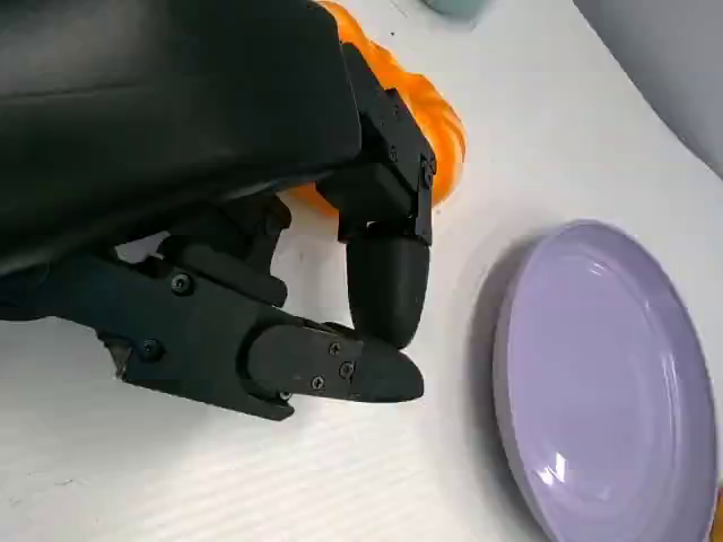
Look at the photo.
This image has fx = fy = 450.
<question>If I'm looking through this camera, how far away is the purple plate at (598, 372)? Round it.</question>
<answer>approximately 26 centimetres</answer>
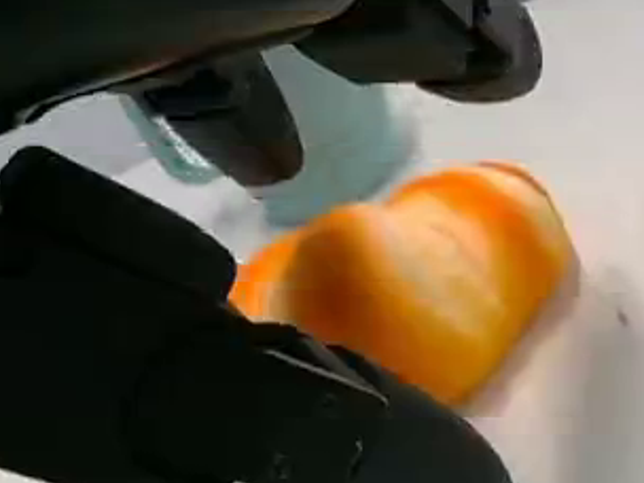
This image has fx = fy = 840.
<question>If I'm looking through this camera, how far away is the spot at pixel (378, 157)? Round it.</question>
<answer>approximately 34 centimetres</answer>
